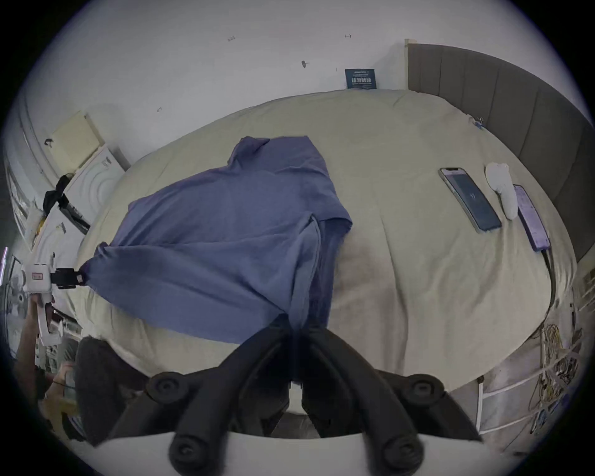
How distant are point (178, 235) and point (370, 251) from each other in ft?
0.977

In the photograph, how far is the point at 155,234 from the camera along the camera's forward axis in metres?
0.272

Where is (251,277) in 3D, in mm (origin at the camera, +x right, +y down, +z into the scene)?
(-53, 45, 199)

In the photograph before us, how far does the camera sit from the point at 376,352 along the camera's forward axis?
142mm

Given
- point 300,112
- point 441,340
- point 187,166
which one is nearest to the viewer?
point 441,340

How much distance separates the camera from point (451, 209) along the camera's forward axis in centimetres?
20.4

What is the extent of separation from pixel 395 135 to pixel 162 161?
3.075 feet

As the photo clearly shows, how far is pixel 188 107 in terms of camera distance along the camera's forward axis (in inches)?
31.27

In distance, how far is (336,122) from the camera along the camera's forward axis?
1.356 ft

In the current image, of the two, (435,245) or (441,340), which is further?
(435,245)

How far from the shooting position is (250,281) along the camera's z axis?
197 mm

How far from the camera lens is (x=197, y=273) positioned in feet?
0.686

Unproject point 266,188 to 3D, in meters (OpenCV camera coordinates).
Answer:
(-0.050, -0.079, 0.277)

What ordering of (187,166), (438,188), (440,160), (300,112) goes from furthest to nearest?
(300,112), (187,166), (440,160), (438,188)

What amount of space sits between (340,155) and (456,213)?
0.757ft

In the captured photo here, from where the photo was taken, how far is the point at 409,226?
8.16 inches

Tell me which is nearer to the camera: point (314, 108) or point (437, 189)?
point (437, 189)

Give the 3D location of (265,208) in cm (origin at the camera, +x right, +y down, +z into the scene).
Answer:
(-4.6, -4.2, 25.7)

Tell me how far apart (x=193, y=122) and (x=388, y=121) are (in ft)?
3.801

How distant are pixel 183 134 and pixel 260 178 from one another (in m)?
1.163

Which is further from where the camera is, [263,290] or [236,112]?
[236,112]

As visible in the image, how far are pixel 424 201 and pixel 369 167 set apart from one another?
114mm

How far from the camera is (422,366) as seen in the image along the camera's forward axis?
11.9 centimetres
